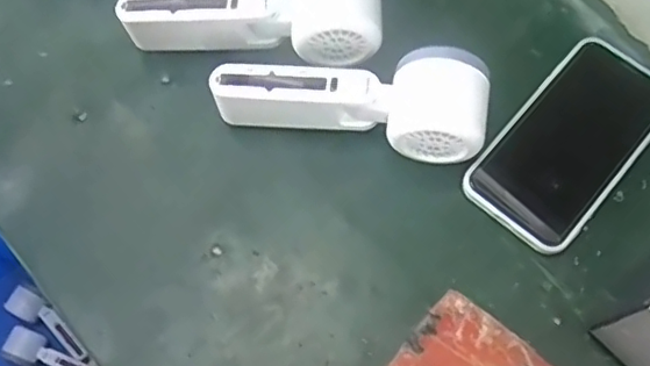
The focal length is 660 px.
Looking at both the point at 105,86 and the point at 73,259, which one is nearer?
the point at 73,259

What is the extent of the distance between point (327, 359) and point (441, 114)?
15.8 centimetres

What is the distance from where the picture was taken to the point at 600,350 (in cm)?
38.2

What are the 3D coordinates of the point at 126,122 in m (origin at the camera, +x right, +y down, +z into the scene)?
(-0.130, -0.040, 0.432)

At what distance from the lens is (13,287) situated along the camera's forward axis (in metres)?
1.122

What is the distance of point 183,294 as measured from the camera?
1.282 ft

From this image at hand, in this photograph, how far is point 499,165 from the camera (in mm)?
416

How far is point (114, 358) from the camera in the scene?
0.375 metres

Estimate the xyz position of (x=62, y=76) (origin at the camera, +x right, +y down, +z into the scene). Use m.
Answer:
(-0.178, -0.072, 0.446)

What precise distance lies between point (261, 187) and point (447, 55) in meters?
0.139

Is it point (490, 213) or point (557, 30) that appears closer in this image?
point (490, 213)

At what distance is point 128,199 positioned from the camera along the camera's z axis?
41.2 centimetres

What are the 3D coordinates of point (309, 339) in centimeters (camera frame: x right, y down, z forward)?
(-0.9, 9.1, 38.5)

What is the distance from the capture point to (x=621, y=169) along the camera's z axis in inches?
16.30

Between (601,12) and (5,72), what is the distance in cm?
41.2

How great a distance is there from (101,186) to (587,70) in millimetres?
325

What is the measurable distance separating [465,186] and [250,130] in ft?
0.465

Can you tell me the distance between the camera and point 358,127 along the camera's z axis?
0.421 meters

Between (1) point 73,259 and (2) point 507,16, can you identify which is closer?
(1) point 73,259

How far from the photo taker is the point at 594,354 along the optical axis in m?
0.381

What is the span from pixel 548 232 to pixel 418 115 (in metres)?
0.107
